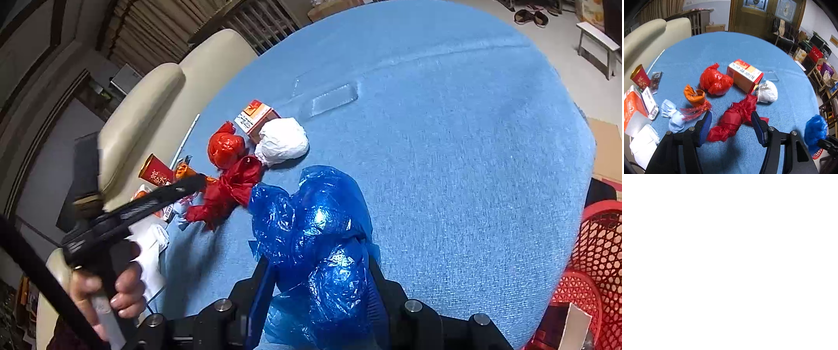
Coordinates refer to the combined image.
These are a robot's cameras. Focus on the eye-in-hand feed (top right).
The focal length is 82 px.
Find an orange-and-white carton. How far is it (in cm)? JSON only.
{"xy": [744, 75], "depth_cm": 17.7}
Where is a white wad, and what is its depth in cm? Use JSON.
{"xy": [768, 92], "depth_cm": 16.6}
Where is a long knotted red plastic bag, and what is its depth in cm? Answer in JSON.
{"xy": [735, 119], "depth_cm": 13.3}
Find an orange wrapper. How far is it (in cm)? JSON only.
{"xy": [695, 95], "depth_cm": 12.1}
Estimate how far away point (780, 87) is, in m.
0.229
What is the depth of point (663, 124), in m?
0.136
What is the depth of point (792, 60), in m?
0.373
